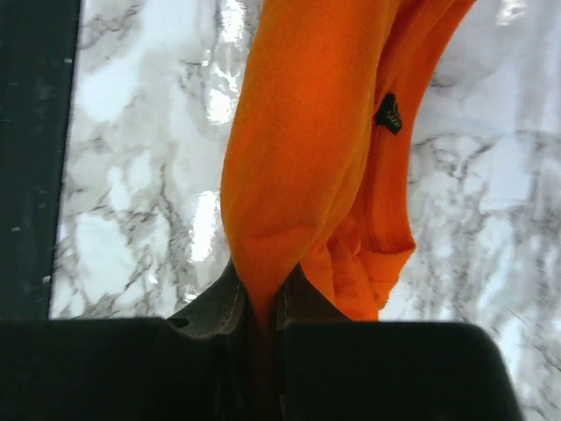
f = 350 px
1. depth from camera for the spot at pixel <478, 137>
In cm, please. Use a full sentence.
The distance between the lens and the spot at pixel <478, 137> is 19.4 cm.
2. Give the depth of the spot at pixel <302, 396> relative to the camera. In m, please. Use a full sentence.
From the lens, the spot at pixel <302, 396> is about 0.031 m away.
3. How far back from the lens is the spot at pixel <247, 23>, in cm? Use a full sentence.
The spot at pixel <247, 23> has a depth from the camera of 19.2 cm.
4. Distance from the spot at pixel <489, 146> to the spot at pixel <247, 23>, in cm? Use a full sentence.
The Euclidean distance from the spot at pixel <247, 23> to the spot at pixel <489, 146> measures 15.4 cm.
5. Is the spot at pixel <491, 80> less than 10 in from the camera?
yes
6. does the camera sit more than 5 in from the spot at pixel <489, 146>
yes
